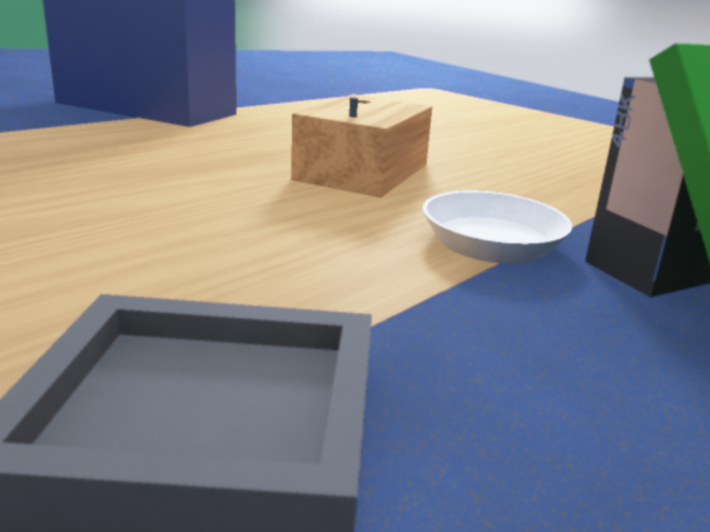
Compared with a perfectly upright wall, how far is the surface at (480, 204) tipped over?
approximately 33°
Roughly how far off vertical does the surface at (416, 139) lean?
approximately 0°
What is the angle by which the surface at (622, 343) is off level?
approximately 0°
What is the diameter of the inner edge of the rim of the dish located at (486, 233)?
approximately 6.5cm
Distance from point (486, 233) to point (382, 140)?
approximately 7.7cm
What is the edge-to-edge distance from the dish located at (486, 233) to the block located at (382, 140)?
approximately 4.0cm
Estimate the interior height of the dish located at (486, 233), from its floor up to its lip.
approximately 1.1cm
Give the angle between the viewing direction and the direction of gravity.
approximately 65°
